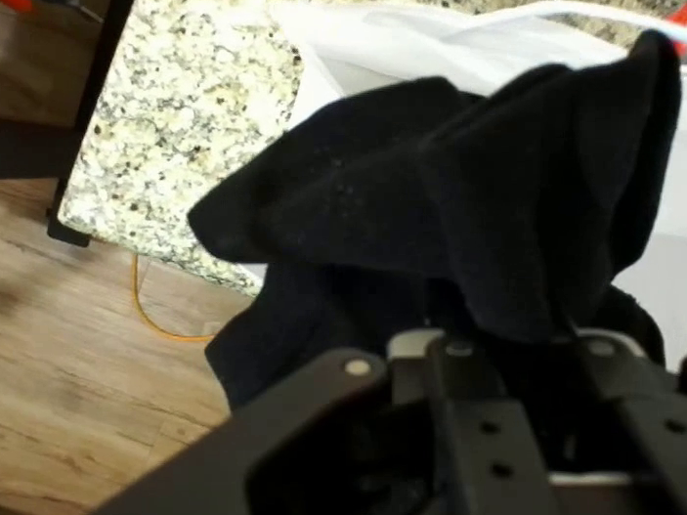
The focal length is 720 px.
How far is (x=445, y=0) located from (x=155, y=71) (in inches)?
9.52

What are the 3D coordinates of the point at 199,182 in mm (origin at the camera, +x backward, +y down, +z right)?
(-594, -62, -118)

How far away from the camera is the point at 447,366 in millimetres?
122

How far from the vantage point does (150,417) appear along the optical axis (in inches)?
59.64

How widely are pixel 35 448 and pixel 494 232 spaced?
1599mm

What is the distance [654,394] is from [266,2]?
21.11 inches

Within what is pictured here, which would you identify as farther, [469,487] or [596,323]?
[596,323]

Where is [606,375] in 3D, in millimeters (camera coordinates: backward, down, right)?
(-119, 20, 44)

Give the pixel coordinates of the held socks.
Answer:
(459, 188)

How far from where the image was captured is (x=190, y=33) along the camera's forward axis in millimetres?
582

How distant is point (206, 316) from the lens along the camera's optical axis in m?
1.49

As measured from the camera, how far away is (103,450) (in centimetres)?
152.2

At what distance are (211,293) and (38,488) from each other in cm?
55.5

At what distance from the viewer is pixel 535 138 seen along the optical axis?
4.87 inches

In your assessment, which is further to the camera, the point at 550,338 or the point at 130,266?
the point at 130,266

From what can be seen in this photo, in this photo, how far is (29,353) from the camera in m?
1.50

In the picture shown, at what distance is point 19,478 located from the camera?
1527mm

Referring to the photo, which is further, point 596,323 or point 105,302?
point 105,302
